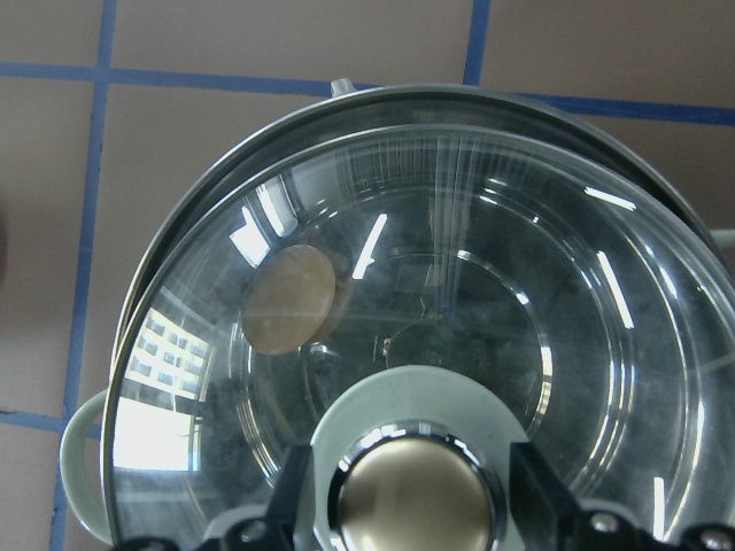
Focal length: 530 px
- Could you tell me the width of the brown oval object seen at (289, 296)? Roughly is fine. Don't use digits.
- Thirty-four millimetres.
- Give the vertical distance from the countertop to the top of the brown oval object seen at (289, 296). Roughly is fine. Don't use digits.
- One hundred twenty millimetres.
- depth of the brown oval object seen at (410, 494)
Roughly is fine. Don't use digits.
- One hundred thirty-five millimetres.
